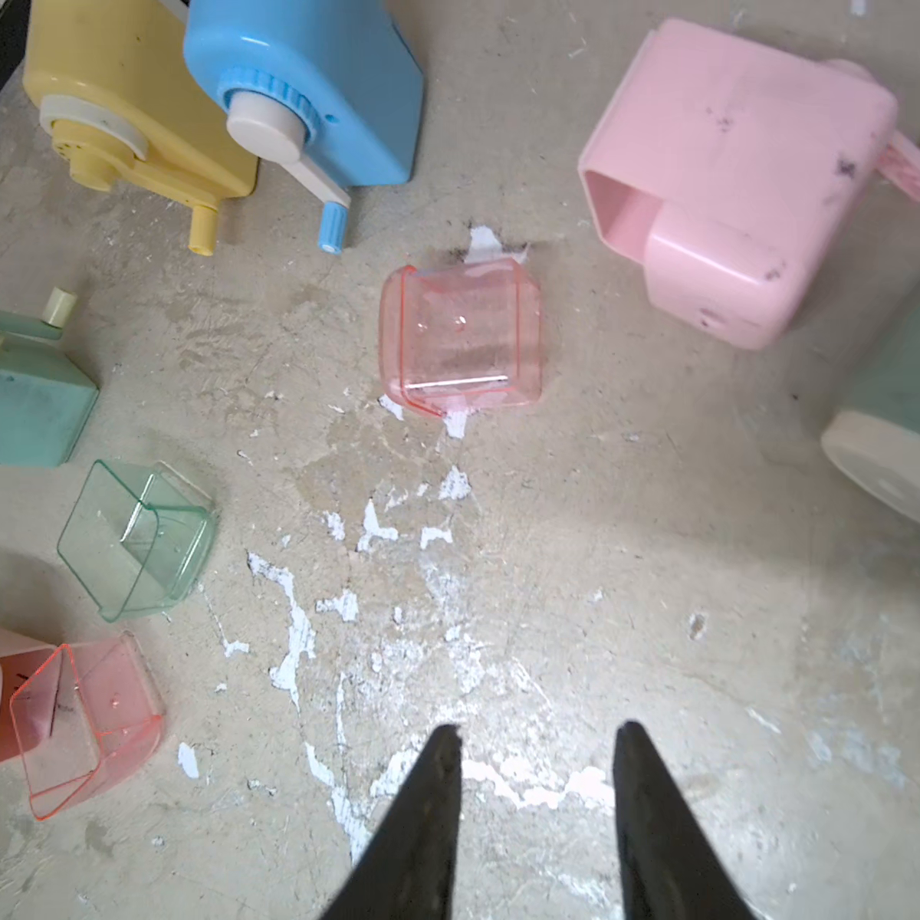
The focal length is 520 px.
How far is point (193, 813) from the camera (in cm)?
25.5
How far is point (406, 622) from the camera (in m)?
0.228
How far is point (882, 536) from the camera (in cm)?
17.7
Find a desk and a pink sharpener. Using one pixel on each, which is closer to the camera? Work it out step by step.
Desk: pixel (754, 717), depth ≈ 18.4 cm
Pink sharpener: pixel (731, 175), depth ≈ 14.7 cm
Depths: 14.7 < 18.4
Answer: pink sharpener
